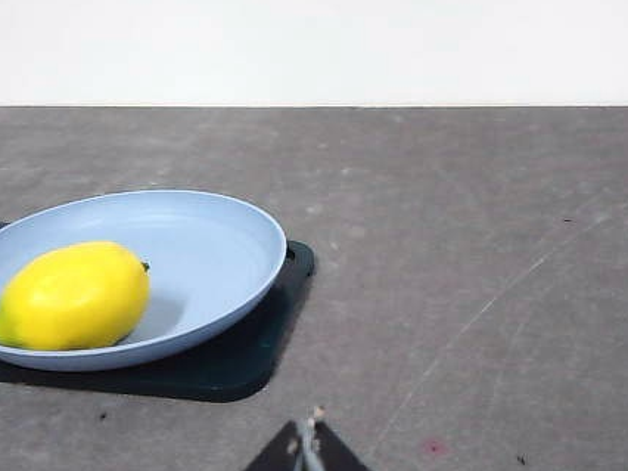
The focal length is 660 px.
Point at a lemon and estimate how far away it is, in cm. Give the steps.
Pixel: (74, 296)
Endpoints: (70, 245), (70, 349)
Size in the image = 349 - 245 = 104 px
Real size ≈ 5.5 cm
Depth = focal length * real size / size in the image = 660 * 5.5 / 104 = 34.9 cm
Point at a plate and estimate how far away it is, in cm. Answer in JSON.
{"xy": [214, 244], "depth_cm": 44.2}
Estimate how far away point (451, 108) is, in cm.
73.1
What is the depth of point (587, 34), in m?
0.680
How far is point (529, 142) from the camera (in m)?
0.626
